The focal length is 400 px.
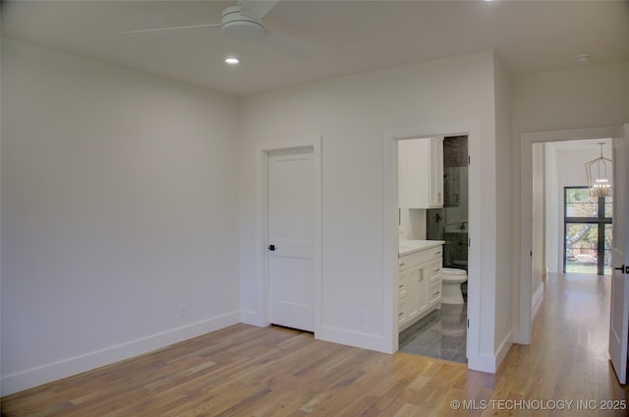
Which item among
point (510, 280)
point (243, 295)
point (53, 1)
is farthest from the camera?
point (243, 295)

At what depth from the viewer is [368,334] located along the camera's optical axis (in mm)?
3951

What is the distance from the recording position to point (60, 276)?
3324 mm

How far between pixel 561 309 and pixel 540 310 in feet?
1.01

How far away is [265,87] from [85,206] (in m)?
2.19

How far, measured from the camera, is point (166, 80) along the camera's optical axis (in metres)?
4.12

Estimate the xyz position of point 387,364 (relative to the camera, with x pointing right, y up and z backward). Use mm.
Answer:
(649, -1381, -3561)

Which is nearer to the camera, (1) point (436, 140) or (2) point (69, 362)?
(2) point (69, 362)

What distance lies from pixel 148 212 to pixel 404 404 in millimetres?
2870

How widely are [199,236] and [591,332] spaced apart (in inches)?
177

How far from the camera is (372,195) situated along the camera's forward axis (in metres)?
3.92

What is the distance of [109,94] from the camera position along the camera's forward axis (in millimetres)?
3672

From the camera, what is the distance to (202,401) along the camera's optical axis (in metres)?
2.91

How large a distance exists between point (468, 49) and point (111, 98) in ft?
10.4

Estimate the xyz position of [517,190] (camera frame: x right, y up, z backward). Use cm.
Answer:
(210, 19, -415)

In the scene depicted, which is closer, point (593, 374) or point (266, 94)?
point (593, 374)

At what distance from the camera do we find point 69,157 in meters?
3.40

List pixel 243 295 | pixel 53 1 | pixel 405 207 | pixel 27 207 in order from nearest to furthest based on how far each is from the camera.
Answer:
1. pixel 53 1
2. pixel 27 207
3. pixel 243 295
4. pixel 405 207

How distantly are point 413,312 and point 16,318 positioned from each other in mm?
3826

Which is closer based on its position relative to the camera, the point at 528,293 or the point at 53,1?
the point at 53,1

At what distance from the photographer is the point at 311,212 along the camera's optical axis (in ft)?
14.7

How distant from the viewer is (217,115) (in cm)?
467

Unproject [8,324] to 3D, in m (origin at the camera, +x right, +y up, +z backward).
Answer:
(-2.30, -0.87, -3.02)
